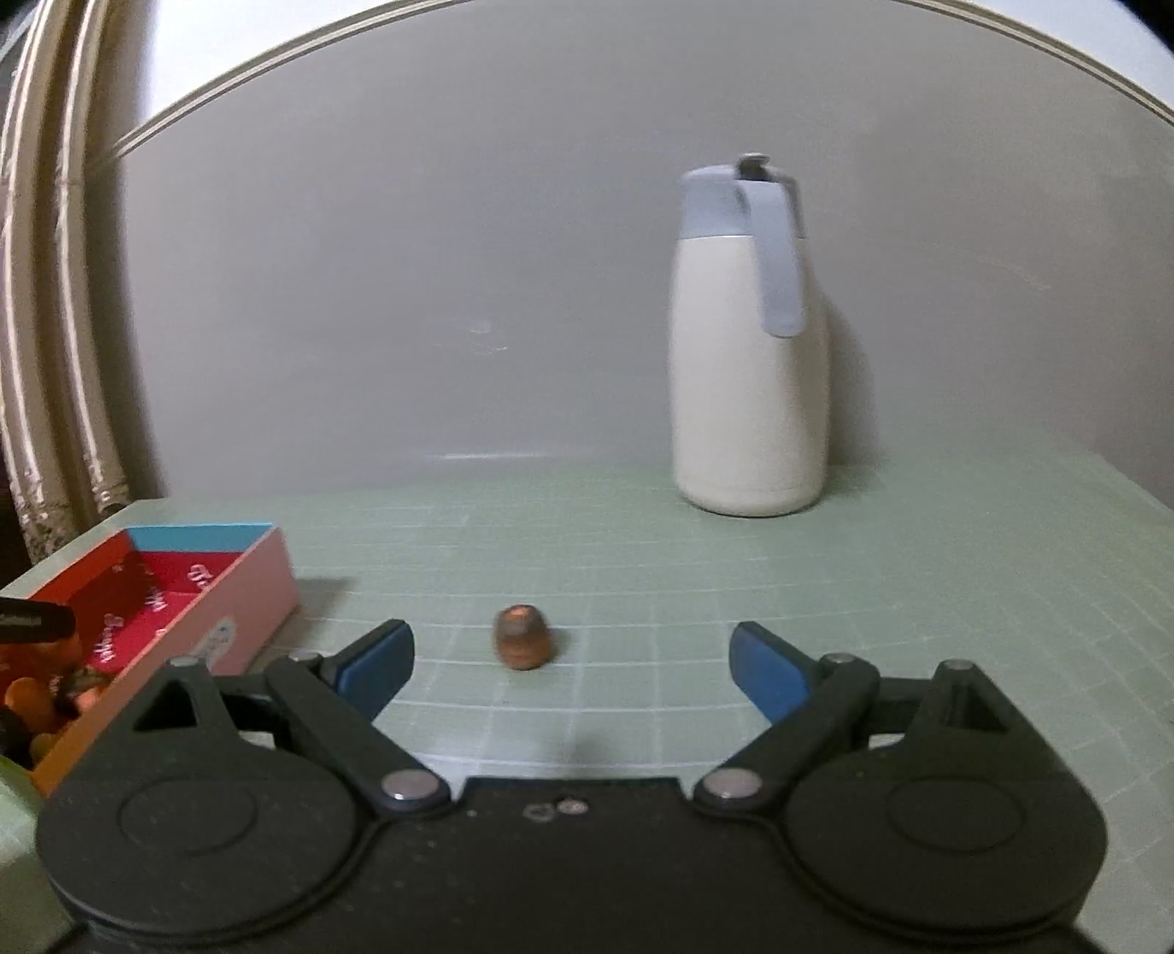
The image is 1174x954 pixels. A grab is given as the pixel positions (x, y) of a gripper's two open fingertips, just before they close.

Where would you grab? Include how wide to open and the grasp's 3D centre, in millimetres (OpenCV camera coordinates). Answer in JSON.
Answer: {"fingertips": [[478, 626], [570, 678]], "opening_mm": 71, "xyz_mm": [-28, 78, 273]}

